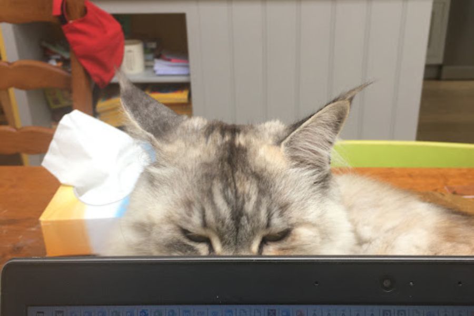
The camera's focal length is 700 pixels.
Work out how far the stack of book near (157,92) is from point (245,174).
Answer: 114.6 cm
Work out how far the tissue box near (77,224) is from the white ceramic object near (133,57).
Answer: 104.0 cm
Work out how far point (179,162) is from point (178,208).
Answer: 5.3 cm
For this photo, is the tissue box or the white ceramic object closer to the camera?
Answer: The tissue box
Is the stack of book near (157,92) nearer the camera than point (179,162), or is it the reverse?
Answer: Point (179,162)
